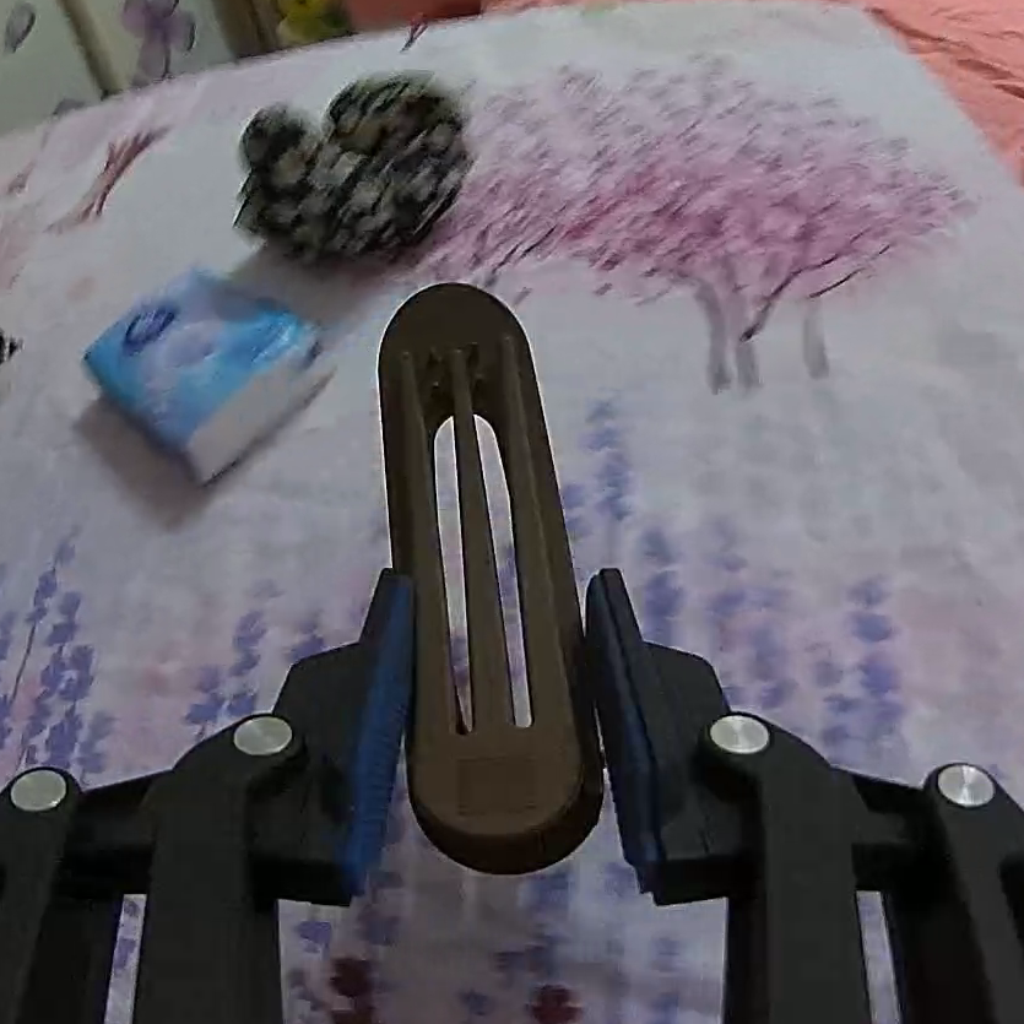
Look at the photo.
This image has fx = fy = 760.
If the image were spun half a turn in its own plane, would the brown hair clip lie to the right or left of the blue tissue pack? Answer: Left
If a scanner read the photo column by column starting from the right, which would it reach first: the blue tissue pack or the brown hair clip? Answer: The brown hair clip
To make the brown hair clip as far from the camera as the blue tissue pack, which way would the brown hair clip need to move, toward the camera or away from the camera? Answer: Away from the camera
